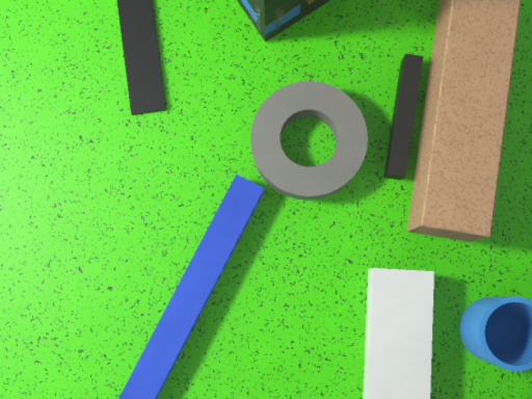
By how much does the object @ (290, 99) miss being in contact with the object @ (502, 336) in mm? 96
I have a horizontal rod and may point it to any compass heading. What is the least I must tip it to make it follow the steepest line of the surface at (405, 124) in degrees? 0
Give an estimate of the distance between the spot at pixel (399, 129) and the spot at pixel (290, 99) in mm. 62
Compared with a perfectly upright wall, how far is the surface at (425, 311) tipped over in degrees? 90
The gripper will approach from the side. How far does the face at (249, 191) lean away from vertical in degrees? 90
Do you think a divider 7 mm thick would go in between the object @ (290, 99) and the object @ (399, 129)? Yes
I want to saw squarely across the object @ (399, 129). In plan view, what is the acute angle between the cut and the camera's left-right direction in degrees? 14
